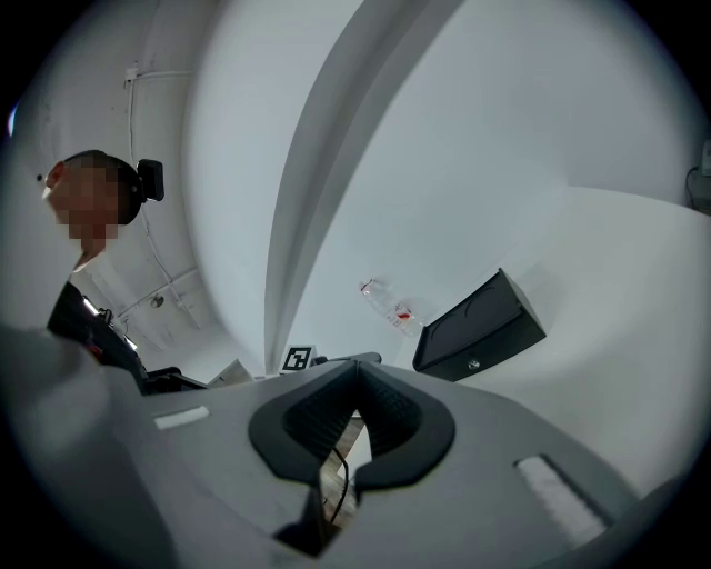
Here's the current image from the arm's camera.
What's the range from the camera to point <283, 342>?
147.0 centimetres.

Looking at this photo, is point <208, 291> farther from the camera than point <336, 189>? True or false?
true

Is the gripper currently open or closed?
Closed

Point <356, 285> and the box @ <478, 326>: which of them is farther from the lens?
Point <356, 285>, it's more distant.

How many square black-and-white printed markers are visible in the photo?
One marker

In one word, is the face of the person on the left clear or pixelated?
Pixelated

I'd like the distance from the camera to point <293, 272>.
Approximately 89.5 centimetres.

